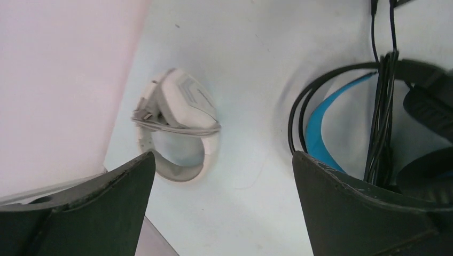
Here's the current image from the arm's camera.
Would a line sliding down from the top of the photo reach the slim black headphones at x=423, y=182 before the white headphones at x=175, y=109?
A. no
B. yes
A. no
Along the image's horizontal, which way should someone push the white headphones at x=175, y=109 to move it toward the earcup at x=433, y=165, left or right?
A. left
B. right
B. right
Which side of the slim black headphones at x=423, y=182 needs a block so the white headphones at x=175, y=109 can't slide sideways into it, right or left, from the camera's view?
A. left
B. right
A. left
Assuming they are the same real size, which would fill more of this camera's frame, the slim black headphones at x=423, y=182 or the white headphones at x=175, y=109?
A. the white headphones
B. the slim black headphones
B. the slim black headphones
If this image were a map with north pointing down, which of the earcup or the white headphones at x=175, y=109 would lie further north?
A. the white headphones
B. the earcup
B. the earcup
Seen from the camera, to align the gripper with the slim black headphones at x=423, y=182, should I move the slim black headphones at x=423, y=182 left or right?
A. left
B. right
A. left
